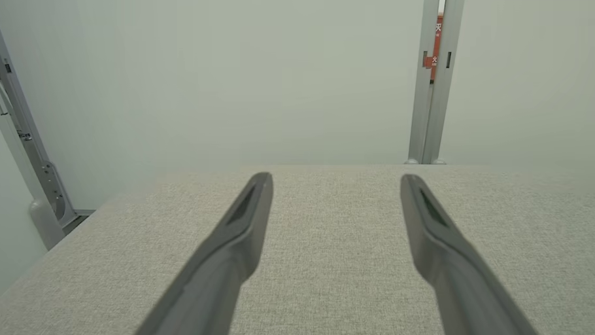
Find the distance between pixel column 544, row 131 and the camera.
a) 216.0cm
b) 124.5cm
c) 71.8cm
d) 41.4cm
c)
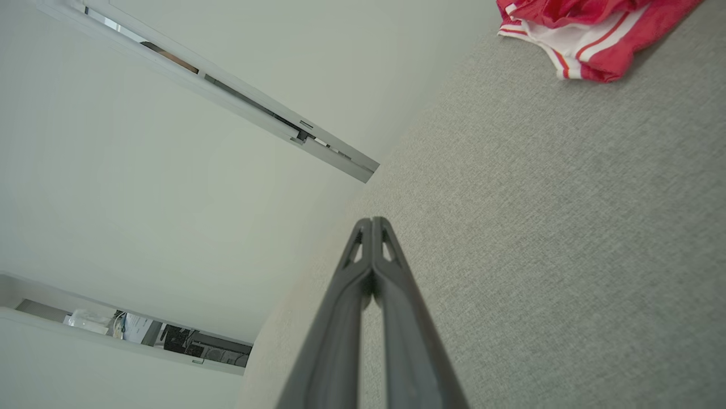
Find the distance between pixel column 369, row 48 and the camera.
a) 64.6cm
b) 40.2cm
a)
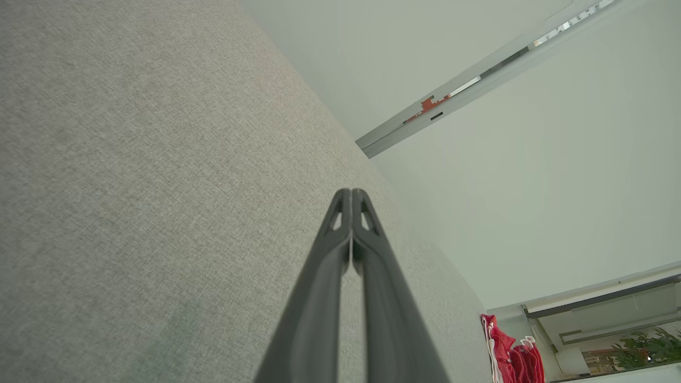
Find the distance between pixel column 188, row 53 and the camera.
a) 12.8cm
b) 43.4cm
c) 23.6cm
c)
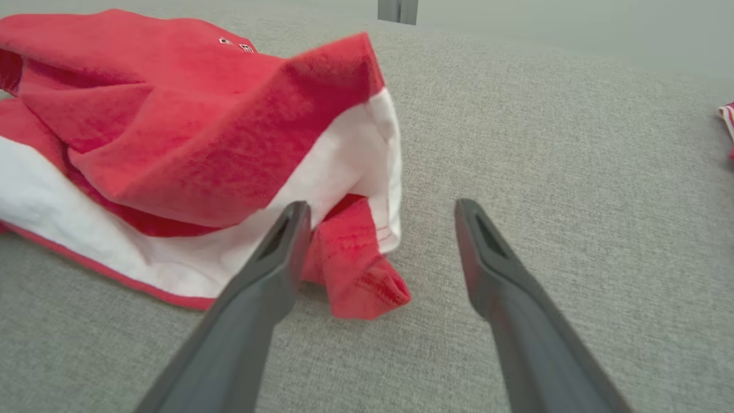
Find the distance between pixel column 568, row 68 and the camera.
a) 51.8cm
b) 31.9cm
b)
